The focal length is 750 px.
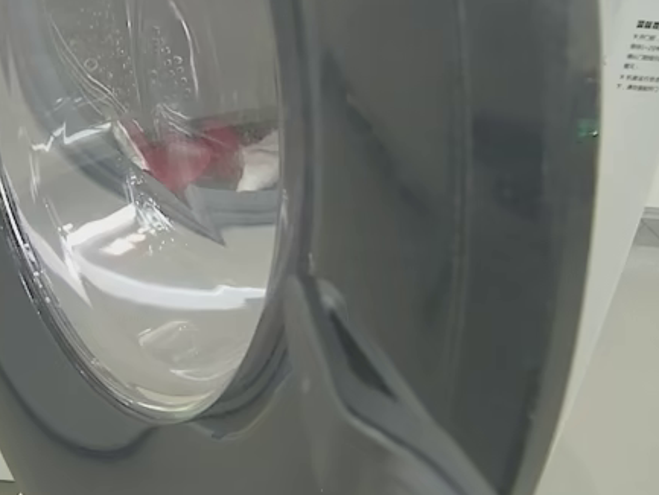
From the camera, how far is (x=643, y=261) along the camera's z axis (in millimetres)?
1283

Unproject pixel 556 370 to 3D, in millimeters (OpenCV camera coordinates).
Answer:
(34, 19, 129)

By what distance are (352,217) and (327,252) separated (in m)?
0.01

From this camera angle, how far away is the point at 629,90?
0.52 meters

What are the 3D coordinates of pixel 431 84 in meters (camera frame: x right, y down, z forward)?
(0.015, -0.025, 0.120)

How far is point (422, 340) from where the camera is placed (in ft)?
0.45

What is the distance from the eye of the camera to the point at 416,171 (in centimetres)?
12.7

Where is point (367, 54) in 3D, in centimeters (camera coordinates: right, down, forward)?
(0.6, -3.2, 12.7)

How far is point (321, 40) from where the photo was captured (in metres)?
0.14

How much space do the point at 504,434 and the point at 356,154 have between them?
0.171ft

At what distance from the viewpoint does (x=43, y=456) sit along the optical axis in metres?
0.28

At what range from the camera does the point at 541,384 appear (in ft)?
0.42

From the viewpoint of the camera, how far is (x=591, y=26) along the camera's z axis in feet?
0.38

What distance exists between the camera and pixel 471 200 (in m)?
0.12
